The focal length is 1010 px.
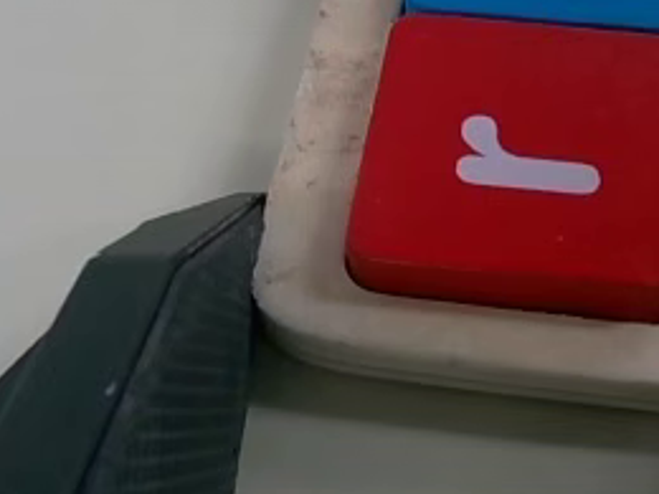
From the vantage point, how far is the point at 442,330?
0.089 metres

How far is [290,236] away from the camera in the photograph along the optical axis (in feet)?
0.316

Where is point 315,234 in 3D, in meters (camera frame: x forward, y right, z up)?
(0.096, -0.001, 0.001)

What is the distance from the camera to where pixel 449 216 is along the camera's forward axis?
0.293 ft

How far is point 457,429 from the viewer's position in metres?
0.096

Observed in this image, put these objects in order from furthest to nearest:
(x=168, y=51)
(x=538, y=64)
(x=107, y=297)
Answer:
(x=168, y=51)
(x=538, y=64)
(x=107, y=297)

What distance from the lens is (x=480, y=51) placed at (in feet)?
0.323

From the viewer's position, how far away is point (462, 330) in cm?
8.9

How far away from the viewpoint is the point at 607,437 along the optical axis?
0.093 metres

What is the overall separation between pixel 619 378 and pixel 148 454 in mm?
40

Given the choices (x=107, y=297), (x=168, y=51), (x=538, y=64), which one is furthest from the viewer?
(x=168, y=51)

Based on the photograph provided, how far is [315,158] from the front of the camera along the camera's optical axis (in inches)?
3.97

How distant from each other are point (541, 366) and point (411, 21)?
3.8 centimetres

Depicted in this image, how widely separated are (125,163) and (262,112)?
0.016m

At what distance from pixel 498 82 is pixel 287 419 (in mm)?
38

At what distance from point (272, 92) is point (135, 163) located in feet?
0.058

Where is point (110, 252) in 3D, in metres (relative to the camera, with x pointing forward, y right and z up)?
(0.081, -0.017, 0.000)

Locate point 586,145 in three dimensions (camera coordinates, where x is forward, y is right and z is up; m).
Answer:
(0.091, 0.024, 0.009)

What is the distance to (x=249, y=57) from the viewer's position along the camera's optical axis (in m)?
0.123

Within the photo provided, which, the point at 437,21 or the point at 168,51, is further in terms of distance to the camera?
the point at 168,51

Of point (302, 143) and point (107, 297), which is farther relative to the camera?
point (302, 143)

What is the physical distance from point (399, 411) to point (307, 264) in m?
0.017
